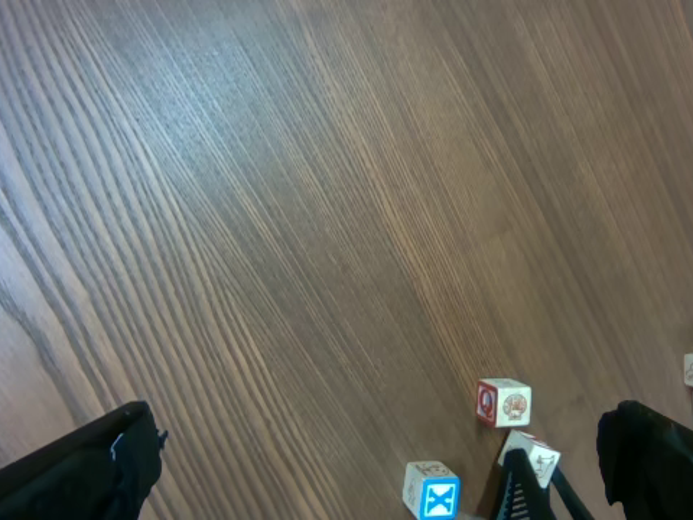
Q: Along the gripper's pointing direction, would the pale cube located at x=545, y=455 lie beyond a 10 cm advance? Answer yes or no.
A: yes
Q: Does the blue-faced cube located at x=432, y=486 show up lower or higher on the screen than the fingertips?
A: The blue-faced cube located at x=432, y=486 is lower in the photo.
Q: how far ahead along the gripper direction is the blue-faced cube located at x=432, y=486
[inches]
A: Something like 6.1 in.
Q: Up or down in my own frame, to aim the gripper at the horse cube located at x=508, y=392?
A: In the gripper's own frame, the vertical direction toward the horse cube located at x=508, y=392 is down.
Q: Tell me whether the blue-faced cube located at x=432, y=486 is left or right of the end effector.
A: I'd say right.
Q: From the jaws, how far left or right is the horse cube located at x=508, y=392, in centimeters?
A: Roughly 9.3 cm to the right for the horse cube located at x=508, y=392.
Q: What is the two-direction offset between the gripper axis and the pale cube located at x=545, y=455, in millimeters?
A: The alignment correction needed for the pale cube located at x=545, y=455 in the tool frame is 122 mm to the right and 219 mm down.
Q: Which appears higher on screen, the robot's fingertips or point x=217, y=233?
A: Point x=217, y=233 is higher in the picture.
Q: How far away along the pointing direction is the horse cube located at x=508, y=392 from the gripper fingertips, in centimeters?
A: 20.2 cm or so.
